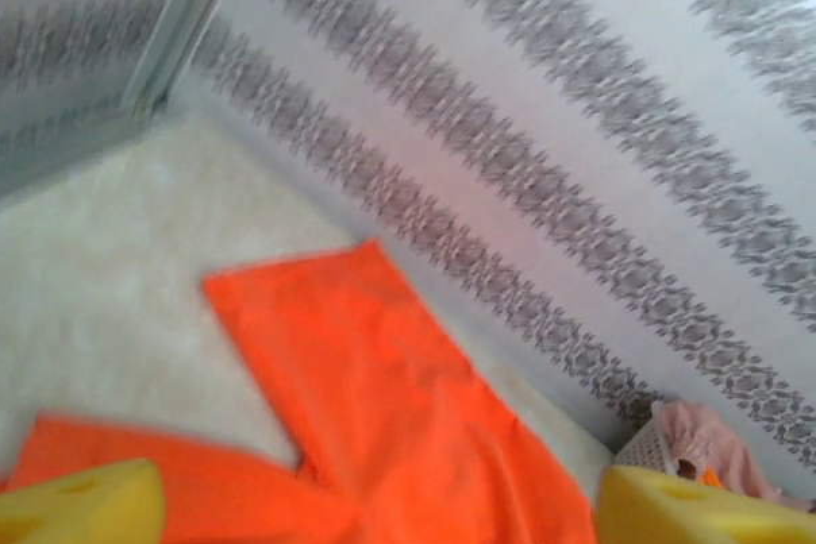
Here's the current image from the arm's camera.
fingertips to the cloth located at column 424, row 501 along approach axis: 0.27 meters
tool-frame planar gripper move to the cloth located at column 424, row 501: right: 0.04 meters and down: 0.30 meters
